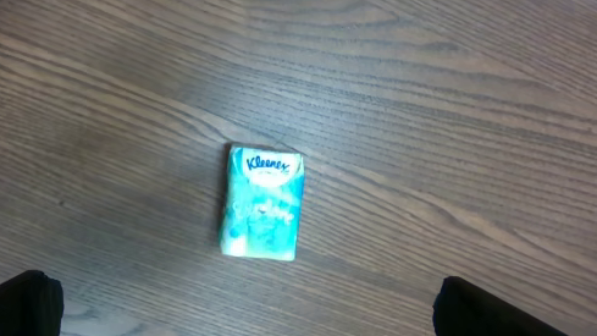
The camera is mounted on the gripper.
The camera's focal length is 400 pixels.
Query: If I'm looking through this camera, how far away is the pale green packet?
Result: around 0.269 meters
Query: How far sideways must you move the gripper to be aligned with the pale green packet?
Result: right 0.011 meters
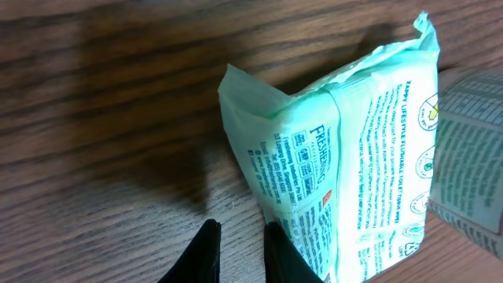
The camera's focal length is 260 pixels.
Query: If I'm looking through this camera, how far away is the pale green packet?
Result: around 0.087 meters
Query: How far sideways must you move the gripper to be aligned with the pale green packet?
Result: right 0.029 meters
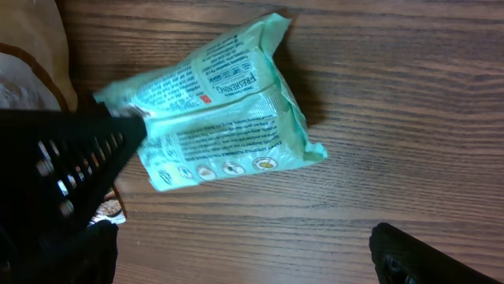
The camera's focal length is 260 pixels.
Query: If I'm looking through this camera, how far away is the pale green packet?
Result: around 0.127 meters
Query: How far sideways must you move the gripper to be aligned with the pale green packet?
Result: left 0.018 meters
